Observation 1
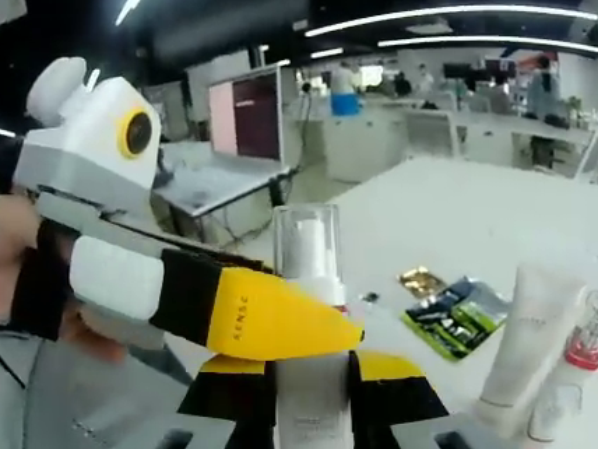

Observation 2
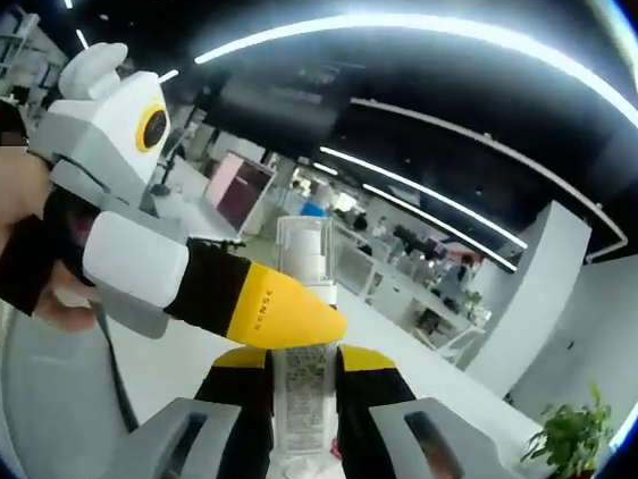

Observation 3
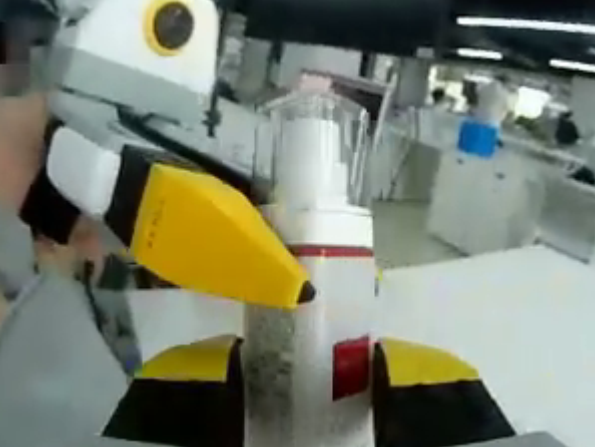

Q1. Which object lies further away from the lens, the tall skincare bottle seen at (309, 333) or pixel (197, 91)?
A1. Pixel (197, 91)

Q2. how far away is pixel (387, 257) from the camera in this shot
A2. 112.7 inches

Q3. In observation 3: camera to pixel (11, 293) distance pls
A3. 23.4 inches

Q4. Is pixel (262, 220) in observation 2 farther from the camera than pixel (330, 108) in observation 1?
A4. Yes

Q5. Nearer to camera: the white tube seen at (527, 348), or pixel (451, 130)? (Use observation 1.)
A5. The white tube seen at (527, 348)

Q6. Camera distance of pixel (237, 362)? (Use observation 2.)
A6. 3.2 inches

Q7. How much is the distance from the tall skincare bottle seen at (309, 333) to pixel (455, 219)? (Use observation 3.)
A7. 123.1 inches

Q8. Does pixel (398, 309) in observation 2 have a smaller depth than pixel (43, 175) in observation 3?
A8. No

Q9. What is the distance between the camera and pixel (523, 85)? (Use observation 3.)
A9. 181.9 inches

